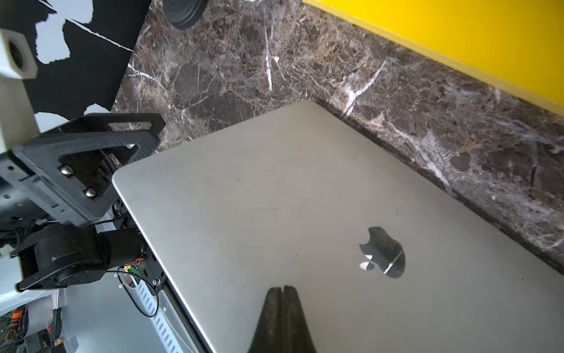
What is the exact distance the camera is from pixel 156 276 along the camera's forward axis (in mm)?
374

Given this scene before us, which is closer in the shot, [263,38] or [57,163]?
[57,163]

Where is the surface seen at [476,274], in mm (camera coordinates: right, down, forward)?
(133, 58, 133)

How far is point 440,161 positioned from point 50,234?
19.57 inches

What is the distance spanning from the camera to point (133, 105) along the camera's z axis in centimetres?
43.2

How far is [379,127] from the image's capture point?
0.723ft

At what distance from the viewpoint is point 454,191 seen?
7.51 inches

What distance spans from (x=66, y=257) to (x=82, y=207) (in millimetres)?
212

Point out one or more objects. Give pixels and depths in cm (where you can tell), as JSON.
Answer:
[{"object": "dark apple logo", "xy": [383, 252]}, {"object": "laptop lid", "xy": [274, 214], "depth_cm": 12.8}]

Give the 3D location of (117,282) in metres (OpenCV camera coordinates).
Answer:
(-0.359, 0.208, 0.436)

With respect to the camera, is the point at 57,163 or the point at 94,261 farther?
the point at 94,261

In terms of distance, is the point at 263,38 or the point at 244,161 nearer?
the point at 244,161

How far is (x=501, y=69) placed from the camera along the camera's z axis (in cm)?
17.0

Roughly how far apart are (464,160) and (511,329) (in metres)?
0.13

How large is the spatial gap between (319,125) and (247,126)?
0.253ft

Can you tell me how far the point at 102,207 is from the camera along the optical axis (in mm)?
159

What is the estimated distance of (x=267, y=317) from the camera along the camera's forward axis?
0.234 feet

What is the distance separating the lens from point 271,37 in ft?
0.93
